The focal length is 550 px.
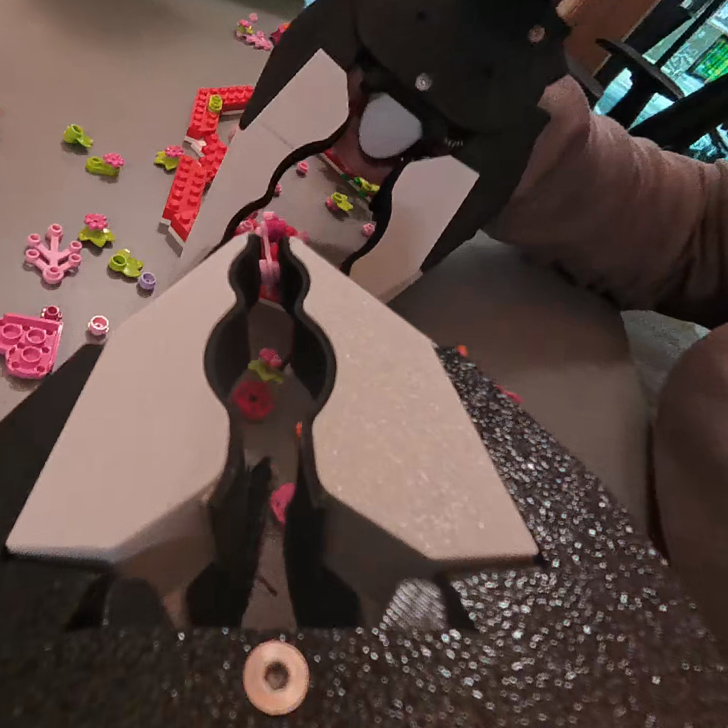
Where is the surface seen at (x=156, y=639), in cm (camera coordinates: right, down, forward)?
(-2.1, 2.6, 5.3)

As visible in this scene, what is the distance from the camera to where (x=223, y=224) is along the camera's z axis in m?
0.19

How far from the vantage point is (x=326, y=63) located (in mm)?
185

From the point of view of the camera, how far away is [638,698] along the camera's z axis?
0.06 m

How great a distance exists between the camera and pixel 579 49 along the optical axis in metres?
1.56

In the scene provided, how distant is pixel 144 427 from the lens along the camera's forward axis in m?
0.08

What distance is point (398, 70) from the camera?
186mm

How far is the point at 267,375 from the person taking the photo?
0.23 meters

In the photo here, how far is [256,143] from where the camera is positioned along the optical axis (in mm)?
186

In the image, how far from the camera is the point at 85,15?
0.31 metres

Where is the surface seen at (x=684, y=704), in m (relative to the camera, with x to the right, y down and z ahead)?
(0.028, 0.031, 0.062)

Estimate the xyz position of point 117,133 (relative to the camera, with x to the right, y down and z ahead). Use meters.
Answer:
(-0.135, -0.125, 0.263)
